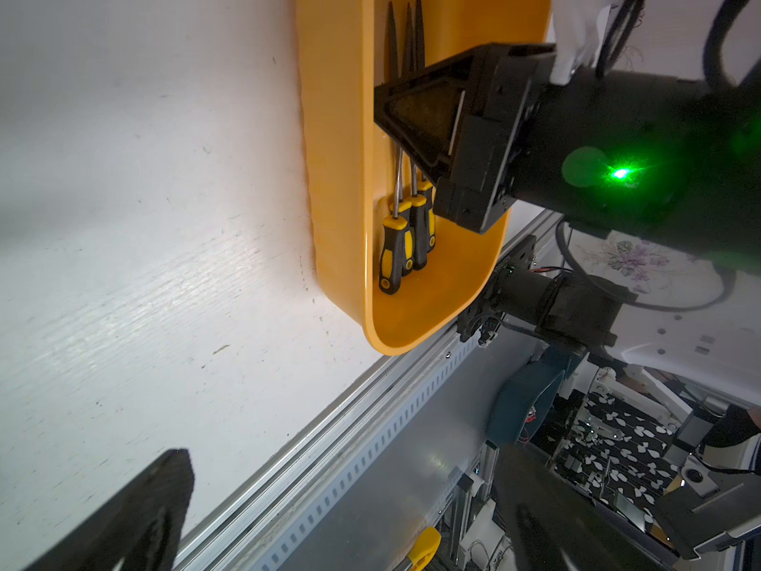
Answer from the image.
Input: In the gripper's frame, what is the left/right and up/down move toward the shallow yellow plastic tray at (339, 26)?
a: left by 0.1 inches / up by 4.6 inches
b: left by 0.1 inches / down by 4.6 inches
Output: a
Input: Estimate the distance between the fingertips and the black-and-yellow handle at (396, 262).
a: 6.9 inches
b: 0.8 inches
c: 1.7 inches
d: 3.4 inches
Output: a
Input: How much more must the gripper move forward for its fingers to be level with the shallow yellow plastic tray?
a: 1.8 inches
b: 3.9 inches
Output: b
